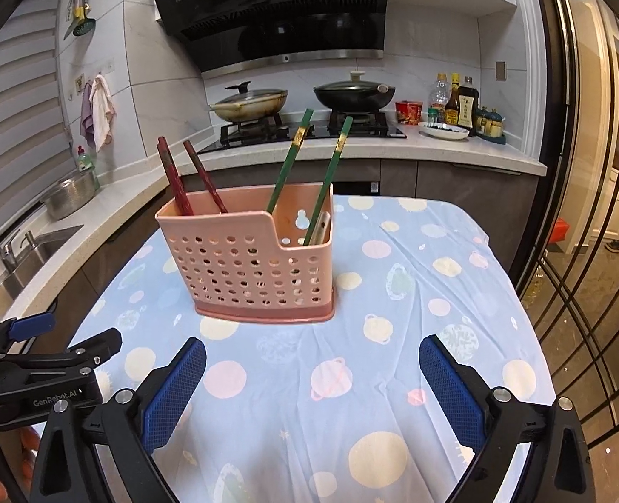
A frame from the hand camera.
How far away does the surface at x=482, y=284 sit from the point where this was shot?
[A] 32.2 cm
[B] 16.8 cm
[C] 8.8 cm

A

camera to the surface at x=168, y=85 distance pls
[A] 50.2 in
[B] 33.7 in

B

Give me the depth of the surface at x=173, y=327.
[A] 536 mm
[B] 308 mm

B

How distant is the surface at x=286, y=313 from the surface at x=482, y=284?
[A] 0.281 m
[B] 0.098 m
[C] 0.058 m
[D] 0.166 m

A

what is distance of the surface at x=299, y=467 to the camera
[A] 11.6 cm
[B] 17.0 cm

B

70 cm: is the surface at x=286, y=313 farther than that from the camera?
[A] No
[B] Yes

A

